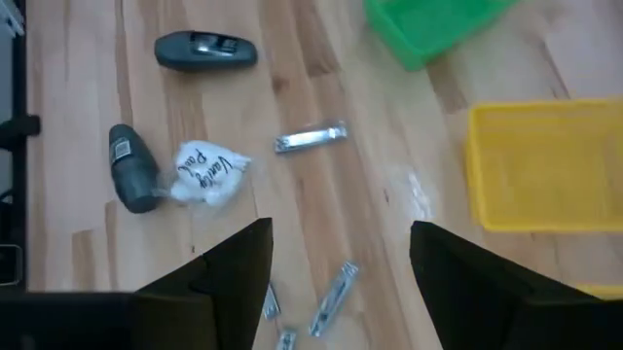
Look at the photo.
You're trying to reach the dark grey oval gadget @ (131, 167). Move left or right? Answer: left
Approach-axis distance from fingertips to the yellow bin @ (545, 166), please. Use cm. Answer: 20.2 cm
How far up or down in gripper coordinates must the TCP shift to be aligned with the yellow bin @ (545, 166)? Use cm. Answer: down by 4.6 cm
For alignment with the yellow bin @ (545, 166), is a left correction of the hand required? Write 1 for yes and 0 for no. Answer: 0
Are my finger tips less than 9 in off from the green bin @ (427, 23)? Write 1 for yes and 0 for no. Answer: 0
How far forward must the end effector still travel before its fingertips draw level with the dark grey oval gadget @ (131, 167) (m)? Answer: 0.214 m
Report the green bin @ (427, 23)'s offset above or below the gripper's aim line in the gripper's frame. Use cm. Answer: up by 9.4 cm
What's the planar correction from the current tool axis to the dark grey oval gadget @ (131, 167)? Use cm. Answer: left by 20.0 cm, down by 5.1 cm
